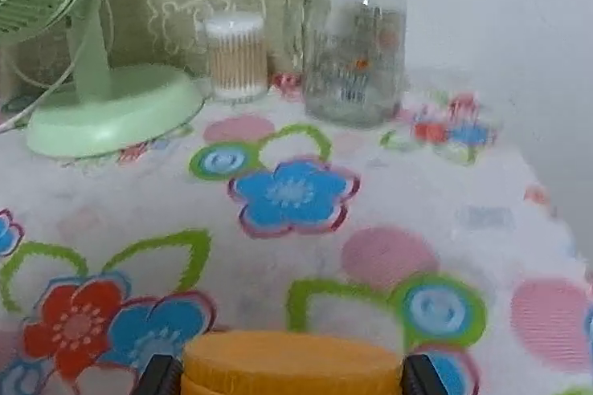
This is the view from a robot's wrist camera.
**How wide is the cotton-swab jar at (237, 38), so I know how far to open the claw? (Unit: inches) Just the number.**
2.1

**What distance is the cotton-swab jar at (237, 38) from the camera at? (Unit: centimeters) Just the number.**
41.1

